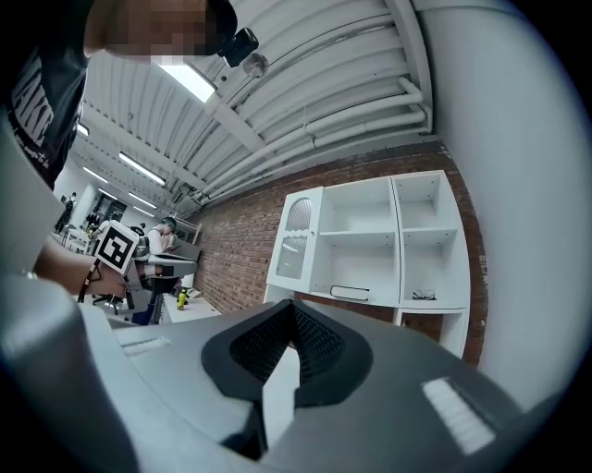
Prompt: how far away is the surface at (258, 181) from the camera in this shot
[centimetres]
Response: about 189.4 centimetres

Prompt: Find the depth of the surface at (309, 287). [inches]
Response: about 25.9 inches

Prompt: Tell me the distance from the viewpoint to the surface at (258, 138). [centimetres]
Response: about 155.1 centimetres

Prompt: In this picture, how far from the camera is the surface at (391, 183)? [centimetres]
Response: about 62.7 centimetres

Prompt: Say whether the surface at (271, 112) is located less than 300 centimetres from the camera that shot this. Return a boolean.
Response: true

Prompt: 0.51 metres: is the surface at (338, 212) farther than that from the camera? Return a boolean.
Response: true

